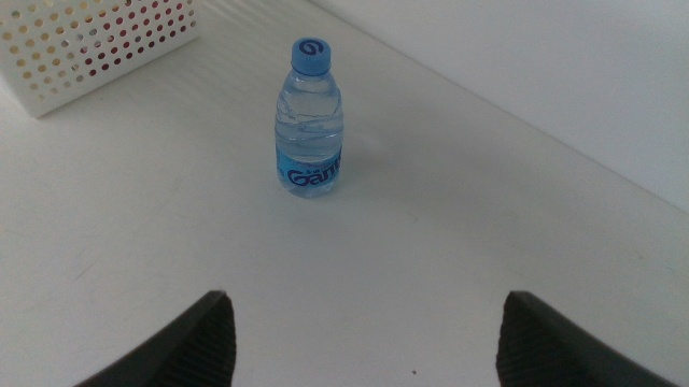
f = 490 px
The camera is 40.8 cm above the work surface.
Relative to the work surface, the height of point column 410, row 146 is 0.0 cm.
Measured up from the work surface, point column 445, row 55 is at 2.7 cm.
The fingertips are 29.6 cm off the work surface.
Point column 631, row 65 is 12.1 cm above the work surface.
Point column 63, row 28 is 10.1 cm above the work surface.
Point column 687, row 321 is 0.0 cm above the work surface.
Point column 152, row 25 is 5.9 cm above the work surface.
